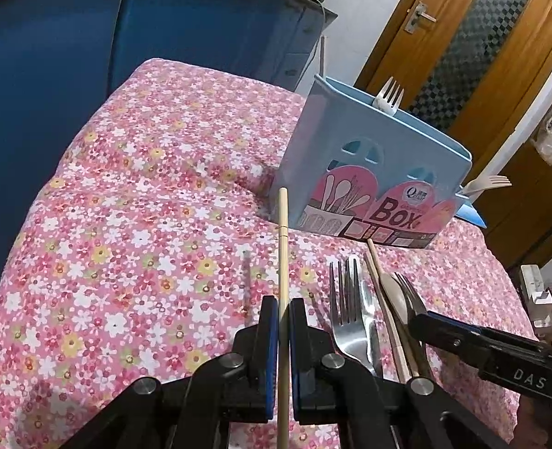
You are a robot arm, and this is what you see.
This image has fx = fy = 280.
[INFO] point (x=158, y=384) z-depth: 67 mm
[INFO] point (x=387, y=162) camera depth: 194 mm
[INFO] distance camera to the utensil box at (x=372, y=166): 197 mm
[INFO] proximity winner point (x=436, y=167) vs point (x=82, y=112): point (x=436, y=167)
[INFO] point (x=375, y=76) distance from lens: 1204 mm
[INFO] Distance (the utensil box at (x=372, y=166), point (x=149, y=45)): 537 mm
